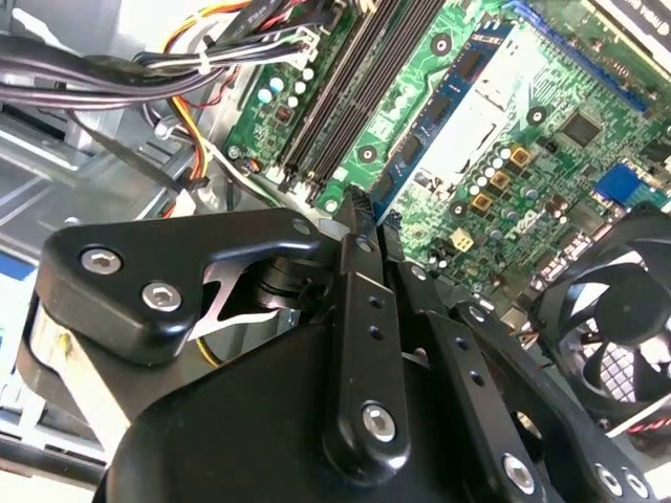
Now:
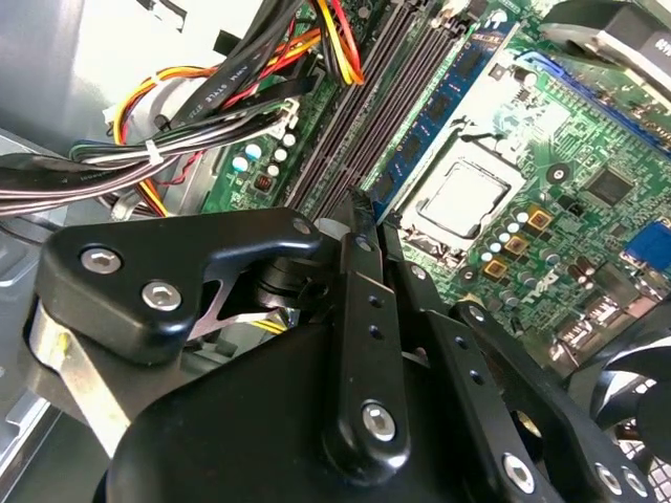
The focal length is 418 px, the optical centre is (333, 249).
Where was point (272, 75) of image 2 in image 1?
[300, 6]
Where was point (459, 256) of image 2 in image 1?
[450, 190]
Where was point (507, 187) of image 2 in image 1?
[493, 125]
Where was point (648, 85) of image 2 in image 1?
[599, 12]
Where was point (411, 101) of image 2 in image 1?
[412, 43]
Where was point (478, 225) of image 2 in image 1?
[467, 161]
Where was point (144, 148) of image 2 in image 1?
[197, 56]
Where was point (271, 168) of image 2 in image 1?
[291, 100]
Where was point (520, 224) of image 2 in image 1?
[504, 161]
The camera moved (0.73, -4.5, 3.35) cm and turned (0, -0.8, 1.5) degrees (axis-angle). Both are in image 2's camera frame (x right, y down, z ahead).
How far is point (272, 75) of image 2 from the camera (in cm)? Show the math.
Match in image 1: (300, 6)
Lens distortion: small
Without the rotation = (300, 6) rotated by (0, 0.8, -1.5) degrees = (300, 7)
Parallax in y = 7 − 75 = -68 px
Pixels from centre = 7 − 249 = -242 px
Depth = (focal length × move down − pixels from centre × move ahead) ÷ parallax = (418 × (-4.5) − (-242) × 3.35) ÷ (-68) = (-1881 − (-810.7)) ÷ (-68) = -1070.3 ÷ (-68) = 15.7 cm
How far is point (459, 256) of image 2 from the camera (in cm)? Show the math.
Match in image 1: (450, 190)
Lens distortion: small
Without the rotation = (450, 190) rotated by (0, 0.8, -1.5) degrees = (455, 187)
Parallax in y = 187 − 256 = -69 px
Pixels from centre = 187 − 249 = -62 px
Depth = (focal length × move down − pixels from centre × move ahead) ÷ parallax = (418 × (-4.5) − (-62) × 3.35) ÷ (-69) = (-1881 − (-207.7)) ÷ (-69) = -1673.3 ÷ (-69) = 24.3 cm
